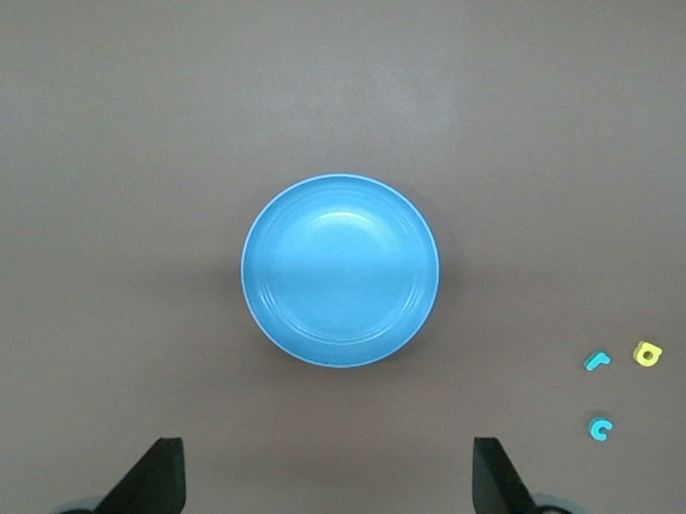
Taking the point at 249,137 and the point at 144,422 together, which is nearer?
the point at 249,137

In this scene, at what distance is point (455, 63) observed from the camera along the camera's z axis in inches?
18.79

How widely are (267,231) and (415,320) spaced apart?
0.17 metres

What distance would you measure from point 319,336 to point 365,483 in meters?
0.18

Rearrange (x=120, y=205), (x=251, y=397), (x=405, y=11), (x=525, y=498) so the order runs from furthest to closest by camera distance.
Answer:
(x=251, y=397), (x=120, y=205), (x=405, y=11), (x=525, y=498)

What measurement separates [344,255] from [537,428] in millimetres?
295

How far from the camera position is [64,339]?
52.8 centimetres

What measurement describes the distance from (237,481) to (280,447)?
65mm

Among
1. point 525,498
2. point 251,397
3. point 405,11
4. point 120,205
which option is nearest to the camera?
point 525,498

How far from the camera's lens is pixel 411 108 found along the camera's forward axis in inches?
19.10

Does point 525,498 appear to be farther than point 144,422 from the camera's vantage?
No

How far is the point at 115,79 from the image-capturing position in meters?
0.48

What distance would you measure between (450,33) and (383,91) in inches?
3.34

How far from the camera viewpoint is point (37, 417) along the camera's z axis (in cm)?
54.3

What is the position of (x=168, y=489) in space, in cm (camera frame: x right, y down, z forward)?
(-4.9, 6.6, 13.8)

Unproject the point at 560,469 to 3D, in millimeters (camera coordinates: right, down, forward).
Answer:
(251, 245, 547)

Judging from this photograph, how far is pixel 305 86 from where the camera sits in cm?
48.3

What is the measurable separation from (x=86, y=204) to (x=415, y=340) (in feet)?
1.21

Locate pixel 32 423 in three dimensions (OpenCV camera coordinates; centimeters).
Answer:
(-34.2, 18.4, 54.4)

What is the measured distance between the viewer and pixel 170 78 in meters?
0.48

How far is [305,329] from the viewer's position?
0.52 metres

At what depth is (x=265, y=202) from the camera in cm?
50.1
